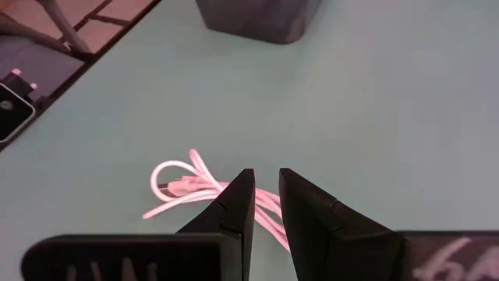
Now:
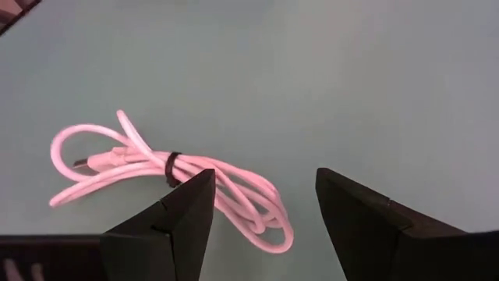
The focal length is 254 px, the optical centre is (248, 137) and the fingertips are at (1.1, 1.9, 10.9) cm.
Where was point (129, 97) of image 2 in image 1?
[196, 138]
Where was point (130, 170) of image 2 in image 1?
[201, 195]
